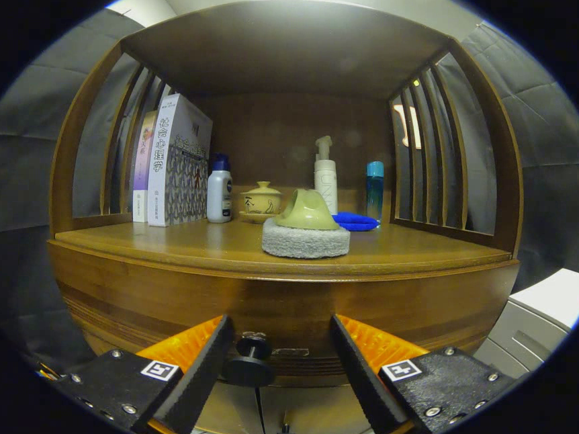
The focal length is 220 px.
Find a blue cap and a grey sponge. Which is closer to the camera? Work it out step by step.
Blue cap: at (375, 165), depth ≈ 37.7 cm
Grey sponge: at (286, 241), depth ≈ 16.8 cm
Comparison: 16.8 < 37.7
Answer: grey sponge
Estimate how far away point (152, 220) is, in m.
0.292
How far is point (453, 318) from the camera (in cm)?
13.7
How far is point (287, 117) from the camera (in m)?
0.466
